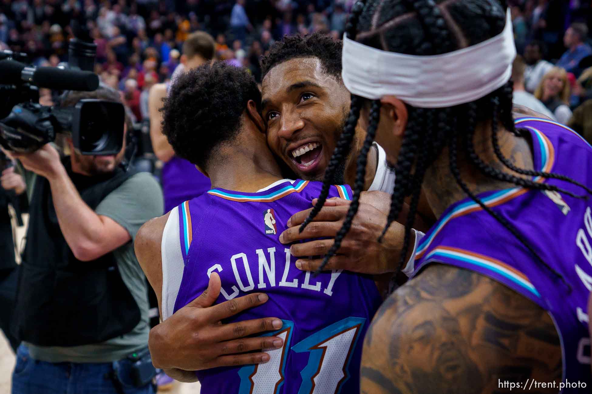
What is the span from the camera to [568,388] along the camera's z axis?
1.07m

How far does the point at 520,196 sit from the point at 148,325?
1920 mm

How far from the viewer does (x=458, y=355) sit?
1.04 metres

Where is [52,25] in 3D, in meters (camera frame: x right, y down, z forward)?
(-6.59, -4.64, 15.41)

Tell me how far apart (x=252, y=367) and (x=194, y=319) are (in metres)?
0.21

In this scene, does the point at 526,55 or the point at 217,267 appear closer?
the point at 217,267

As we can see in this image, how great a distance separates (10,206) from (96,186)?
619 cm

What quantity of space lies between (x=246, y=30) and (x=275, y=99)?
13925 millimetres

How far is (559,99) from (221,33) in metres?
11.3

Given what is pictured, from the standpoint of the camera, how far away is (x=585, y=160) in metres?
1.28

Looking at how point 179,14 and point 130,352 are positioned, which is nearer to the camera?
point 130,352

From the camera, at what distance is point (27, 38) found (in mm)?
14477

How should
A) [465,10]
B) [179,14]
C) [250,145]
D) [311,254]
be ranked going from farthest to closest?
1. [179,14]
2. [250,145]
3. [311,254]
4. [465,10]

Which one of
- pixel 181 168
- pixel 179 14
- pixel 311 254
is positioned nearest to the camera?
pixel 311 254

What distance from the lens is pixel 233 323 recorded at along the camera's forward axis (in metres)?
1.55

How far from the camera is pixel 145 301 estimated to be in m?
2.55

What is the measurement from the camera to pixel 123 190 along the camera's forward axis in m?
2.43

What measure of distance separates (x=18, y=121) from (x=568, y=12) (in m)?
10.7

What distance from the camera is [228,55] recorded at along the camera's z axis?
1159cm

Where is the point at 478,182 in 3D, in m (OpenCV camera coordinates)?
(0.38, -0.03, 1.18)

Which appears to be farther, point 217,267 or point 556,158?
point 217,267

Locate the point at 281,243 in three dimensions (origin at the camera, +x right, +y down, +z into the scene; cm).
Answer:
(-4, 13, 155)

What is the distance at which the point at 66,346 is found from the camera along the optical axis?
2.27 m
